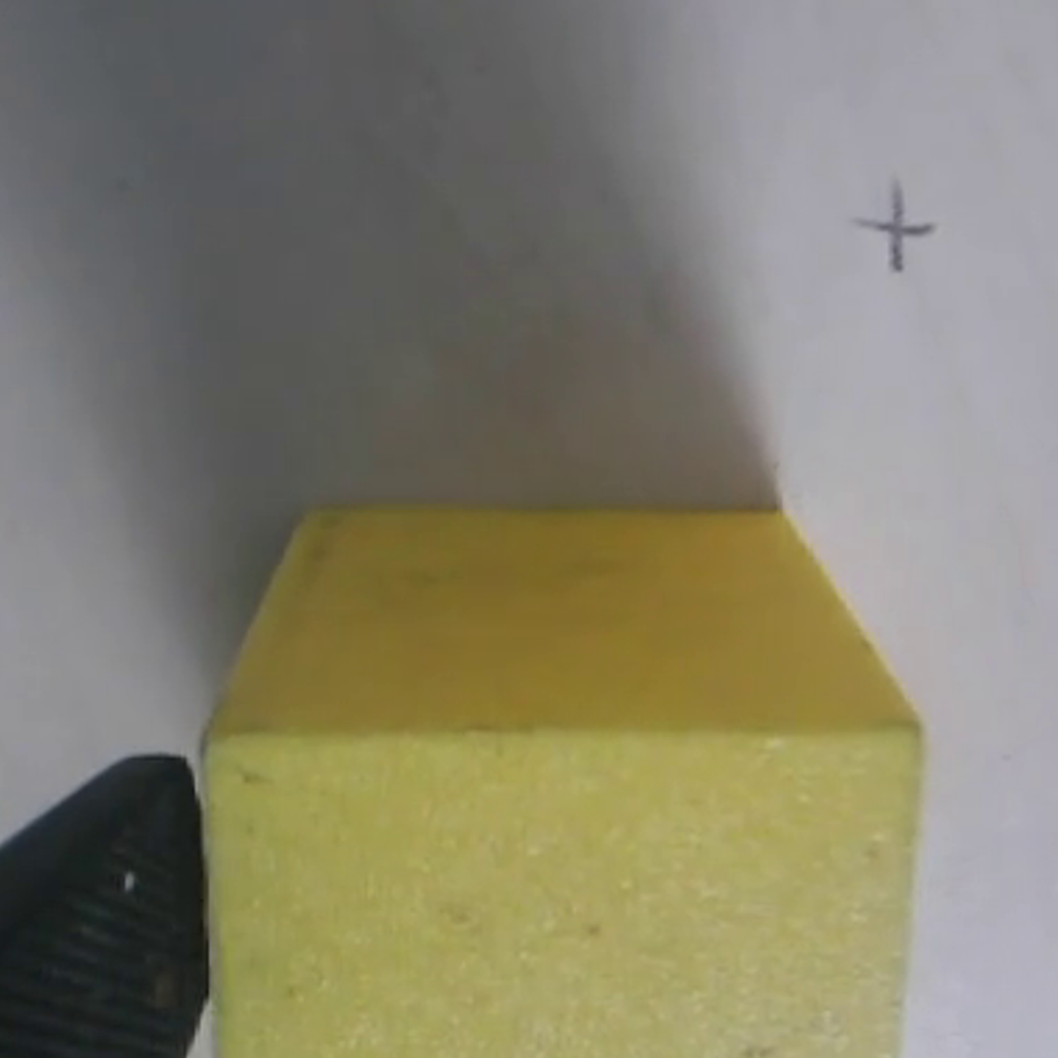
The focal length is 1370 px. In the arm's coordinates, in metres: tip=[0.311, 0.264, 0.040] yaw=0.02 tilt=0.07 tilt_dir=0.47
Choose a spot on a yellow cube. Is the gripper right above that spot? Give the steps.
Yellow cube: at (563, 925)
Going straight down, the gripper lands at: (653, 851)
Gap right in the image ≈ -0.008 m
Gap up in the image ≈ -0.004 m
Image right, in the arm's axes = (cos(yaw), sin(yaw)) = (cos(0.02), sin(0.02)) = (1.000, 0.020)
Image up, in the arm's axes = (-sin(yaw), cos(yaw)) = (-0.020, 1.000)
Move = gap right * image right + gap up * image up = -0.008 * (1.000, 0.020) + (-0.004) * (-0.020, 1.000) = (-0.008, -0.004) m
Target = tip + move = (0.311, 0.264) + (-0.008, -0.004) = (0.303, 0.260) m
Distance to move = sqrt((-0.008)^2 + (-0.004)^2) = 0.009 m
Lined up (within 0.02 m)? 0.009 < 0.02, so yes
